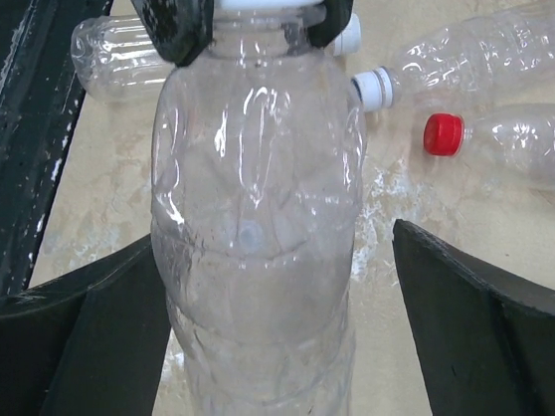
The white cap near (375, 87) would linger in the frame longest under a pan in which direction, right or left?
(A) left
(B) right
B

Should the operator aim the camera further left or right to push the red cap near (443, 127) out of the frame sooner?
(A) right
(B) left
B

